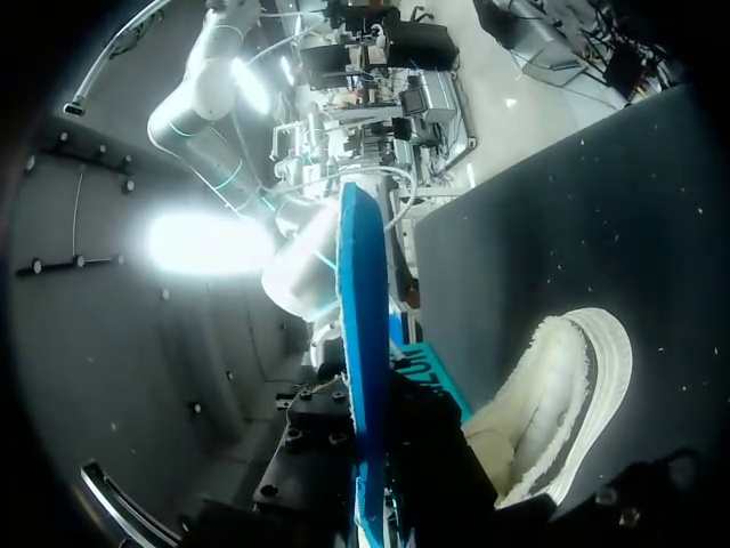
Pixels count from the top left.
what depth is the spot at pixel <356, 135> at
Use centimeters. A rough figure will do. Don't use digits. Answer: Two hundred ninety-five centimetres
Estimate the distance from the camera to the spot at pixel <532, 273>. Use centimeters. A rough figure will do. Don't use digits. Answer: Nineteen centimetres
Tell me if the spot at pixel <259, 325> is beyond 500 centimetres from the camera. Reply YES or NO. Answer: NO
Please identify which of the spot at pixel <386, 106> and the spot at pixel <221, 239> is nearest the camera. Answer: The spot at pixel <386, 106>
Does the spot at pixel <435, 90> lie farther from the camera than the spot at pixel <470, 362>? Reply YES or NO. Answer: YES
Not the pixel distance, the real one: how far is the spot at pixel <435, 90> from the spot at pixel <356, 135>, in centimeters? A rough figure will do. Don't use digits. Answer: One hundred ninety-eight centimetres
